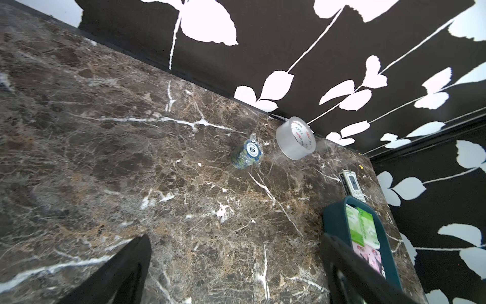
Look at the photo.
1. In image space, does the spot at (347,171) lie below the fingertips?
nope
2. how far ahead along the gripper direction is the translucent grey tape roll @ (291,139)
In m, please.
0.313
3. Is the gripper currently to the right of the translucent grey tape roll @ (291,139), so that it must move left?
nope
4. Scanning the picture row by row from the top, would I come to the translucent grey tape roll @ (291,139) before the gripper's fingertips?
yep
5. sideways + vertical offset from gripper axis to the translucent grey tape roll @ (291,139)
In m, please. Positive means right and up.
0.127, -0.083
